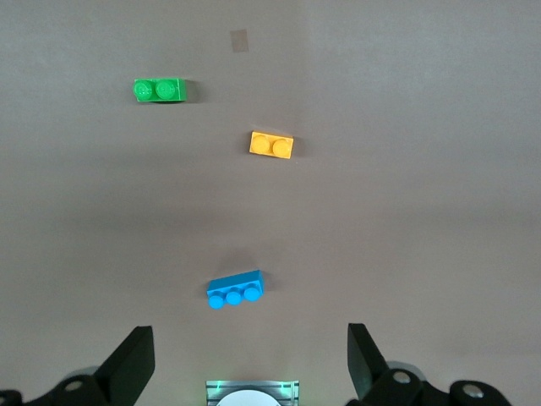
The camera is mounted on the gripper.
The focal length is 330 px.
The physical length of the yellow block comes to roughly 0.061 m.
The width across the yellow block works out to 0.031 m.
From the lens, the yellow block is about 0.486 m away.
